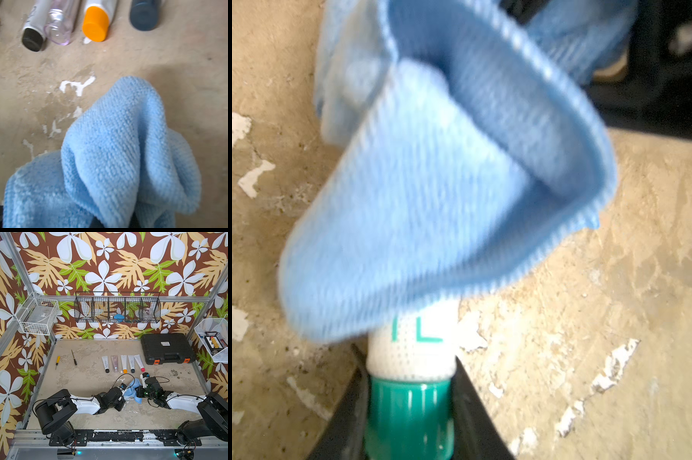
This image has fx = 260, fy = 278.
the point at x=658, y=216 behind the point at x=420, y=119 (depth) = 115 millimetres.
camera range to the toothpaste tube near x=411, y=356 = 71 millimetres.
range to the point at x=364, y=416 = 62 millimetres.
